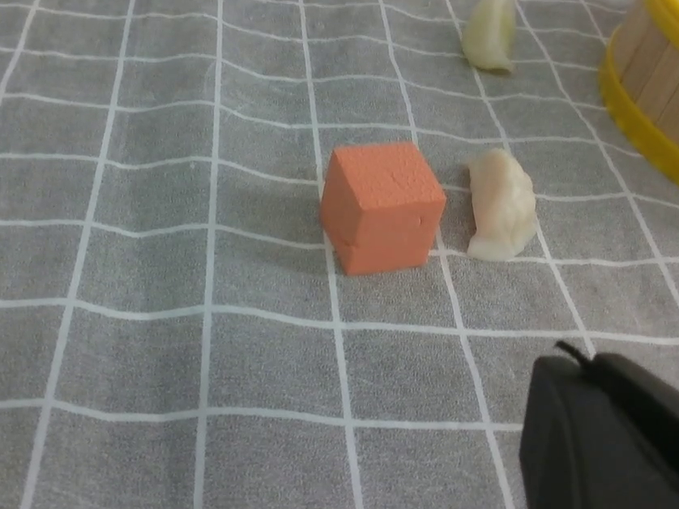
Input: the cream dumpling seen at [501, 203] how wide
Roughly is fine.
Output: Somewhere near 3 centimeters.
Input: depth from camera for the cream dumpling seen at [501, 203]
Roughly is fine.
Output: Close to 32 centimeters.
